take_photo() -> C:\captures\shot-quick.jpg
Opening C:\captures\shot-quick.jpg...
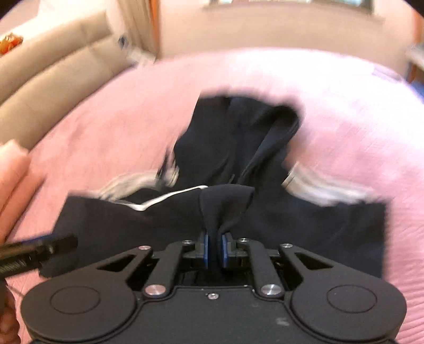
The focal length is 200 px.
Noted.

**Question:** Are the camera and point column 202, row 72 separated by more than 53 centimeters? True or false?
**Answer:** true

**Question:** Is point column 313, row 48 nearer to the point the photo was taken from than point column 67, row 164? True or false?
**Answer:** false

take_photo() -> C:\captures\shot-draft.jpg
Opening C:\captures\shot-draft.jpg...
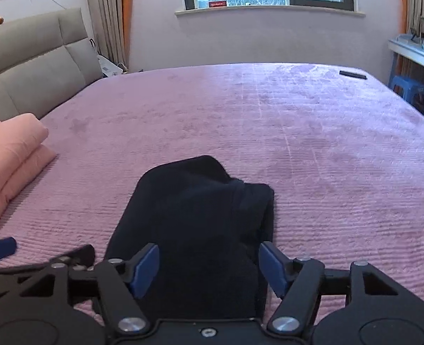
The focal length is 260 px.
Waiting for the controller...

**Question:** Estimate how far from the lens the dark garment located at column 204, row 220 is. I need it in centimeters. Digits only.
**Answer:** 41.1

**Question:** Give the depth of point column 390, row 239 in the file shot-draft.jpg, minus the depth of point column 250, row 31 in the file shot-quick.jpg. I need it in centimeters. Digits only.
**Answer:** -93.6

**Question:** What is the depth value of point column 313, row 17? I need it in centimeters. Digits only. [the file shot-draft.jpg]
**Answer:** 184.4

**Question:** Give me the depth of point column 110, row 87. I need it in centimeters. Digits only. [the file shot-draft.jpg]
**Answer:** 148.0

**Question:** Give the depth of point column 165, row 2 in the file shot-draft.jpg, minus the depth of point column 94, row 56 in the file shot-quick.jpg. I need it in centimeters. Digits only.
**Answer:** 96.1

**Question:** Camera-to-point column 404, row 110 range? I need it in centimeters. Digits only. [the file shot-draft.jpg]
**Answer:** 87.5

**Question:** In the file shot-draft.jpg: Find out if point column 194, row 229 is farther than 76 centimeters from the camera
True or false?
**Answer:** false

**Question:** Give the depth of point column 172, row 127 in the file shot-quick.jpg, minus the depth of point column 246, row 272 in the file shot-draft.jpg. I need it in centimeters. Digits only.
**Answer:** 17.7

